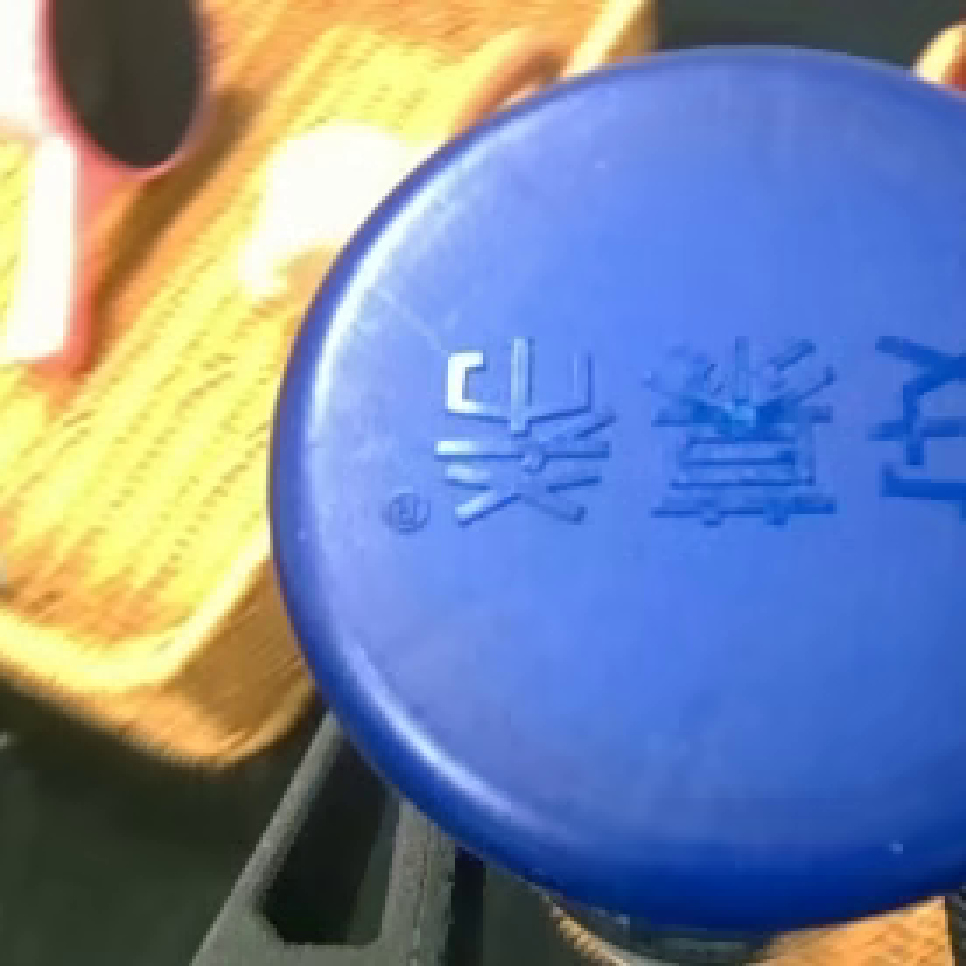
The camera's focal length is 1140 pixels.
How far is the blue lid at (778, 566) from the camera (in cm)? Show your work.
Physical size ≈ 5.6 cm
Opposite edges: (583, 77), (910, 896)
Apparent size = sqrt((910 - 583)^2 + (896 - 77)^2) = 882 px
Distance from the camera = focal length * physical size / apparent size = 1140 * 5.6 / 882 = 7.2 cm
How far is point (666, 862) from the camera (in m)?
0.060
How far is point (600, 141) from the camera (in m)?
0.074
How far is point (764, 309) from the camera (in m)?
0.070
